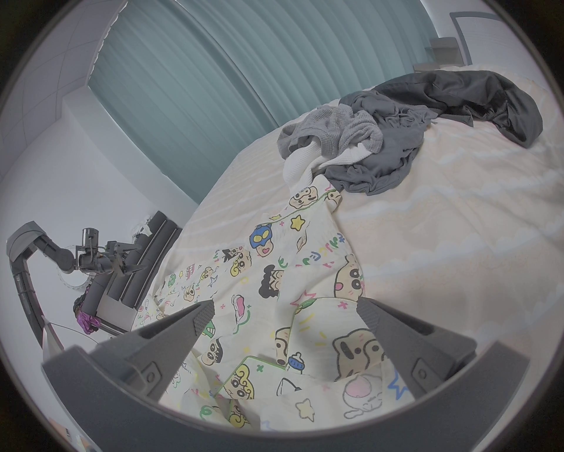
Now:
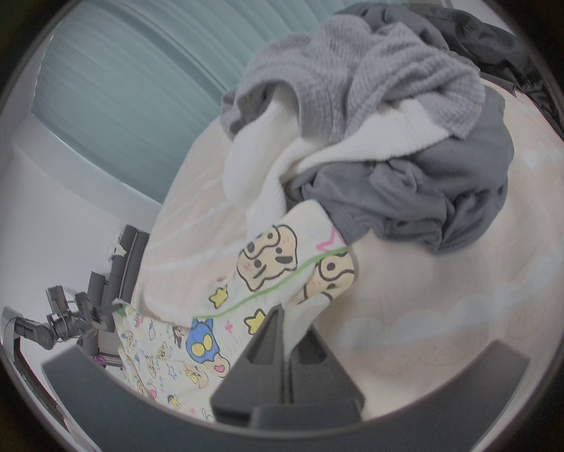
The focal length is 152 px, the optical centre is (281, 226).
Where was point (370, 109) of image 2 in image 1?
[345, 146]
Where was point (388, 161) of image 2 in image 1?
[352, 165]
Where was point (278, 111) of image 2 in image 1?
[314, 144]
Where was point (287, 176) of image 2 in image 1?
[314, 170]
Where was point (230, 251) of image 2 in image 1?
[278, 205]
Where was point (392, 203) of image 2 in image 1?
[350, 177]
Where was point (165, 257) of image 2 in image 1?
[216, 221]
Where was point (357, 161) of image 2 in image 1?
[341, 165]
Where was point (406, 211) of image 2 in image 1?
[354, 179]
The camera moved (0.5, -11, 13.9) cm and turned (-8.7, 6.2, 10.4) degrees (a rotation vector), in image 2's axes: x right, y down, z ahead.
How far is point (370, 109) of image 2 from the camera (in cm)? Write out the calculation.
In image 1: (345, 146)
Lens distortion: too large to triangulate
Depth ~ 6.1 cm
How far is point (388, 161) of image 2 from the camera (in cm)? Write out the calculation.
In image 1: (352, 165)
Lens distortion: too large to triangulate
Depth ~ 7.5 cm
